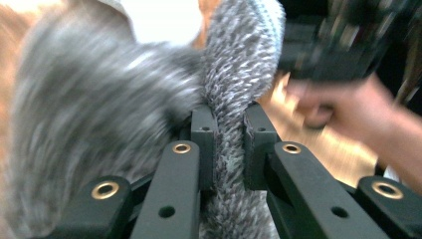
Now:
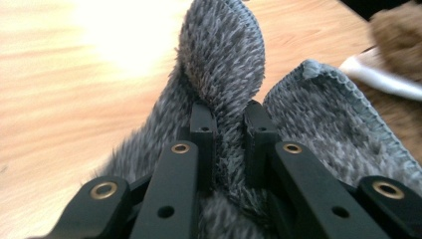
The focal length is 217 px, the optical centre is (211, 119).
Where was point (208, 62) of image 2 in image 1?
moved
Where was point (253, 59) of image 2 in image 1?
moved
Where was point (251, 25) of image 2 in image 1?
moved
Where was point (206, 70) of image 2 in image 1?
moved
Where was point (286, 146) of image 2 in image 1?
on the gripper
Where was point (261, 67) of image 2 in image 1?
moved
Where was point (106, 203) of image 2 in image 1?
on the gripper
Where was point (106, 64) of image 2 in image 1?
out of view
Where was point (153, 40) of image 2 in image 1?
out of view
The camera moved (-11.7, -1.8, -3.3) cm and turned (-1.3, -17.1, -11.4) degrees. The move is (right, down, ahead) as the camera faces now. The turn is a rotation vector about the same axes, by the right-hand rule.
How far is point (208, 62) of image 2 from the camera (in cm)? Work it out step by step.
Match in image 1: it moved, so can't triangulate
Estimated depth ≈ 10.0 cm
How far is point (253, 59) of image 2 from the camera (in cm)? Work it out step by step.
Match in image 1: it moved, so can't triangulate
Estimated depth ≈ 9.8 cm
